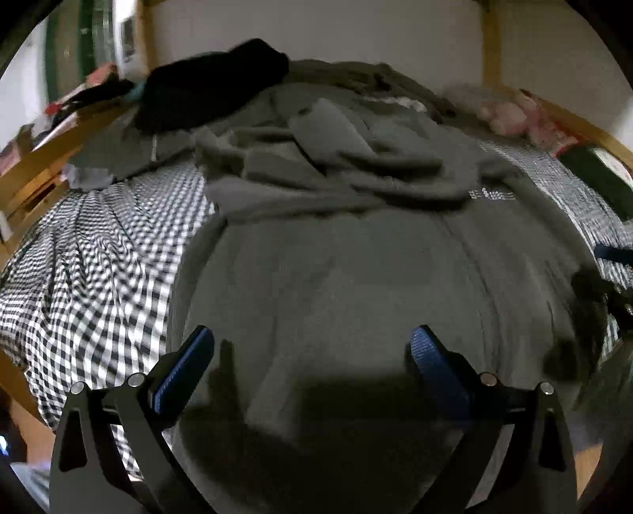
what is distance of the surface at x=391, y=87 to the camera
45.7 cm.
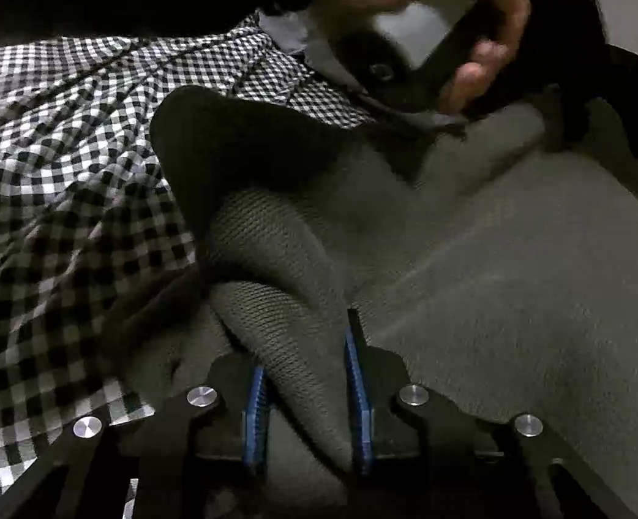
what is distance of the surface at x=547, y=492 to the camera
5.1 cm.
